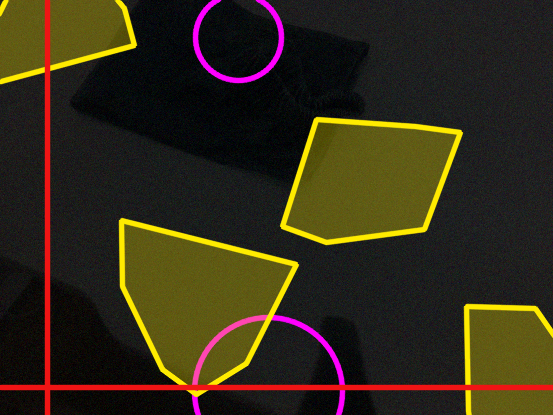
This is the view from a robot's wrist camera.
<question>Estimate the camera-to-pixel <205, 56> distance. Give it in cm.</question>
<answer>54.1 centimetres</answer>
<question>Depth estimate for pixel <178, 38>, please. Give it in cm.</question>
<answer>57.4 centimetres</answer>
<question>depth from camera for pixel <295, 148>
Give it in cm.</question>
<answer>52.7 centimetres</answer>
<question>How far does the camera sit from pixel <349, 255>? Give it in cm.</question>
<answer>46.6 centimetres</answer>
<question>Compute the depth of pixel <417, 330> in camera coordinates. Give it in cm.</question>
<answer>42.9 centimetres</answer>
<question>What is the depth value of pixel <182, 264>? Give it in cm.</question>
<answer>46.3 centimetres</answer>
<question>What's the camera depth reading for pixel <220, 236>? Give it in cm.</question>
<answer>47.8 centimetres</answer>
